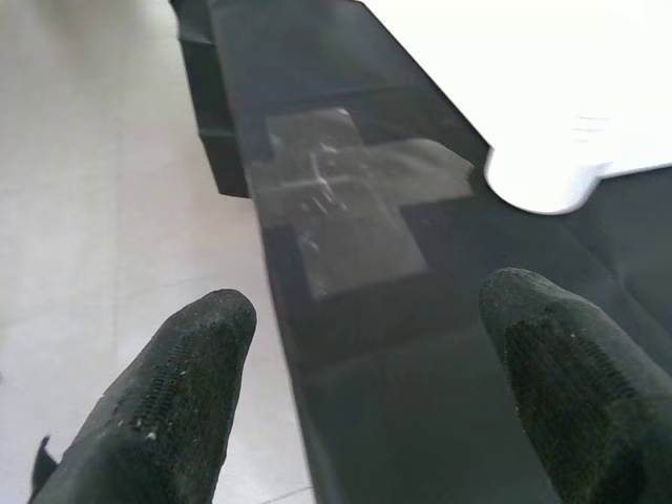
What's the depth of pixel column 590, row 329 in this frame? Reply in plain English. Pixel column 590, row 329 appears at a camera distance of 7 centimetres.
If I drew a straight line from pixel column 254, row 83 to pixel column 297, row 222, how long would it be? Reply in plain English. Measured in 3D, the distance from pixel column 254, row 83 to pixel column 297, row 222 is 17 centimetres.
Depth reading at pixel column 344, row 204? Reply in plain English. The scene depth at pixel column 344, row 204 is 28 centimetres.
